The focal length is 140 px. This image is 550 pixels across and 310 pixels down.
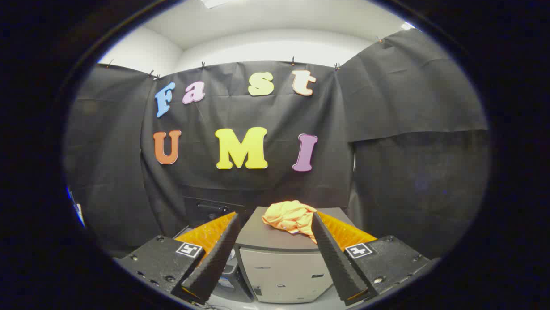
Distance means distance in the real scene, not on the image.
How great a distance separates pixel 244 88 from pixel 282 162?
667mm

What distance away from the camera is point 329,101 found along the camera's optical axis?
3.143 feet

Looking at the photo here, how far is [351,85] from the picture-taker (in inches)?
32.81

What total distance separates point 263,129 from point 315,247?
0.83 meters

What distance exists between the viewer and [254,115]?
944 mm

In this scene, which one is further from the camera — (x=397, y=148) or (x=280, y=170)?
(x=280, y=170)

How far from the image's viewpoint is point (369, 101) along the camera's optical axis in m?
0.69

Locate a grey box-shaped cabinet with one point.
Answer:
(284, 271)

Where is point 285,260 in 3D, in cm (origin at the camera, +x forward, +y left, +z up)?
(30.2, -2.8, -34.6)

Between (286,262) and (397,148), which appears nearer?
(286,262)

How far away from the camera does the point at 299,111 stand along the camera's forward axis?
95.9 cm

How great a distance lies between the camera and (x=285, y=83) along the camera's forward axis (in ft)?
3.13

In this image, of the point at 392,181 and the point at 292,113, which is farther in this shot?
the point at 292,113

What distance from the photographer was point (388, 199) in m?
0.54

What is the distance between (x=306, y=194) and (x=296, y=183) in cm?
11.6

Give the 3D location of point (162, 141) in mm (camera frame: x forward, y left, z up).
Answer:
(912, 937, 130)

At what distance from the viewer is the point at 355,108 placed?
831mm

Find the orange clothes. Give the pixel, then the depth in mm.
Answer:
(289, 218), 402 mm

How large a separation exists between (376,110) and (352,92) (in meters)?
0.30
